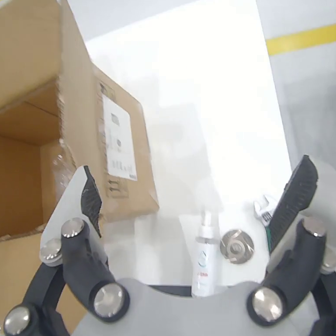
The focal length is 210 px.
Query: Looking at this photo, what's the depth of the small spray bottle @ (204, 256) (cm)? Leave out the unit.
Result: 33.6
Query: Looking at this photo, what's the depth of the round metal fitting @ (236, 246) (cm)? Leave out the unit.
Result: 33.9
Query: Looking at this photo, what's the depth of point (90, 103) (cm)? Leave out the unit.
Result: 28.4
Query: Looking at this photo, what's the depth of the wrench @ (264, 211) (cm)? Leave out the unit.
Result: 33.3
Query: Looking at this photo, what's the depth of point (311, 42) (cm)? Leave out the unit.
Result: 88.7
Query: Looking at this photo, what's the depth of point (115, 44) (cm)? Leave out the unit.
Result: 52.8
